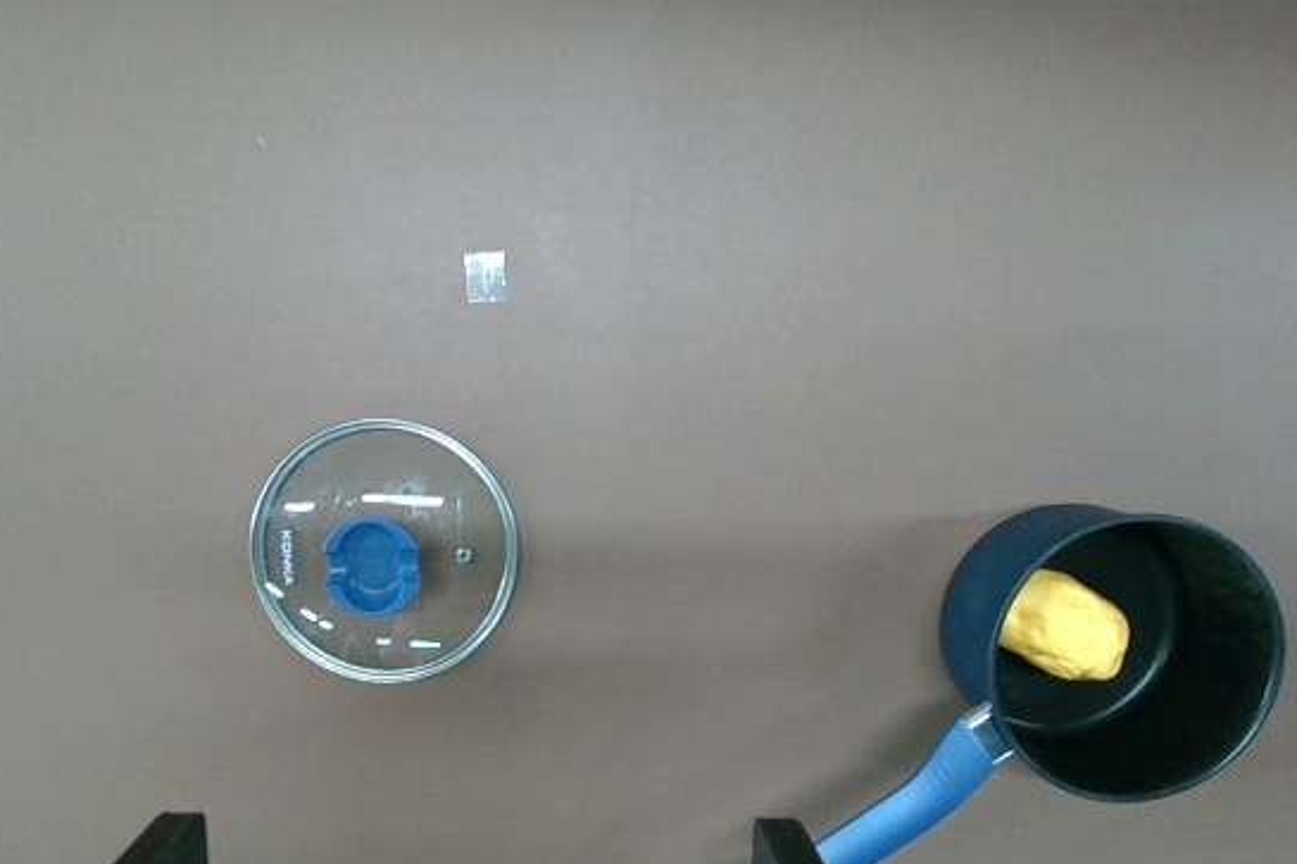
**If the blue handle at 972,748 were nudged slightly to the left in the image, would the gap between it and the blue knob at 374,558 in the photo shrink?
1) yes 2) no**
1

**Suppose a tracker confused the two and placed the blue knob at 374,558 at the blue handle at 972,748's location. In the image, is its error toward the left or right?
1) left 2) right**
2

